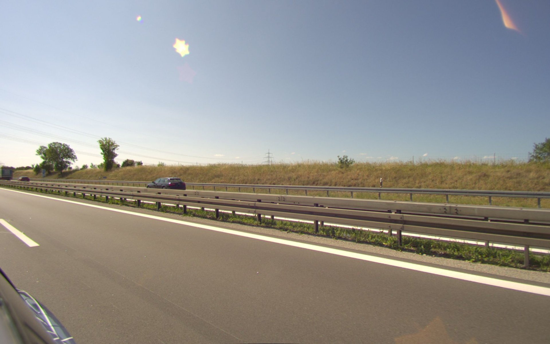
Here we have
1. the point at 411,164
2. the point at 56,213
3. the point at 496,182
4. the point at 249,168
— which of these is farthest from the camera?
the point at 249,168

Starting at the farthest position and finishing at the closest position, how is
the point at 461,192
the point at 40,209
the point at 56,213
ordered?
1. the point at 461,192
2. the point at 40,209
3. the point at 56,213

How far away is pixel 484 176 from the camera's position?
756 inches

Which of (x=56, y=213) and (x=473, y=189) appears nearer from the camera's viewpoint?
(x=56, y=213)

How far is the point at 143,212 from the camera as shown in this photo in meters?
12.0

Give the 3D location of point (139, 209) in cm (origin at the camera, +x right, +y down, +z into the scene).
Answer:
(-595, 169, 1293)

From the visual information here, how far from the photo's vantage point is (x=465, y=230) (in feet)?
16.1

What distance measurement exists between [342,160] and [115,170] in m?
53.8

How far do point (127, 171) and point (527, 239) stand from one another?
213 feet

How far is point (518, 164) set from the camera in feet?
64.1

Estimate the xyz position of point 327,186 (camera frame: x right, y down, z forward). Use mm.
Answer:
(5089, 1318, 25552)

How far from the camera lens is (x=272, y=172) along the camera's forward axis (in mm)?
32411

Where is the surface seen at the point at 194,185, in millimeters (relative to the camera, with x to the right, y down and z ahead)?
(-6368, 1132, 23986)

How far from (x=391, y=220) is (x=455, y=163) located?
2248cm

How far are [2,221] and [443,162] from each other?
88.7 feet

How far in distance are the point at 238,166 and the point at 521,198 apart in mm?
33222

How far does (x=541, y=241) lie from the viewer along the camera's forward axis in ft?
14.1

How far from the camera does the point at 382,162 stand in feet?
90.9

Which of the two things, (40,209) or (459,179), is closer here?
(40,209)

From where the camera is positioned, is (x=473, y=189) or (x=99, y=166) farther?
(x=99, y=166)

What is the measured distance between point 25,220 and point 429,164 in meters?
25.8

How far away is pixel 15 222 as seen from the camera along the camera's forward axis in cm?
951

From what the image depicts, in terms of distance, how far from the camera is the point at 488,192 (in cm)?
1552
